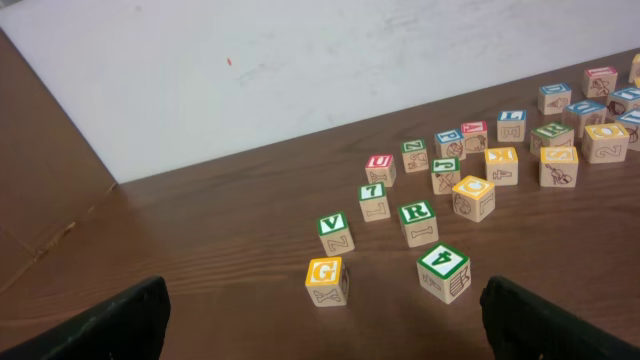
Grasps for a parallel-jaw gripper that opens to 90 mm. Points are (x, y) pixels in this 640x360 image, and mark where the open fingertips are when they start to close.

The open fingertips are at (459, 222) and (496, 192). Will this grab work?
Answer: Yes

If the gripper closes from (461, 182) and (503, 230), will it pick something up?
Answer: No

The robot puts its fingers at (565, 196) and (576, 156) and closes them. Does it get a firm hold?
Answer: Yes

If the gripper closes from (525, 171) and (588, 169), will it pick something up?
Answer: Yes

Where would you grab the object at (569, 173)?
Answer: [[526, 173], [588, 175]]

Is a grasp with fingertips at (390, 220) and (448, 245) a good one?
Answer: Yes

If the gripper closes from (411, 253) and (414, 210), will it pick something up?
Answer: Yes

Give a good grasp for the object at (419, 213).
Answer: [[393, 235], [445, 222]]

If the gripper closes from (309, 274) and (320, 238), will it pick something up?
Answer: No

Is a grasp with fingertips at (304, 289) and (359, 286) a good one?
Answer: Yes

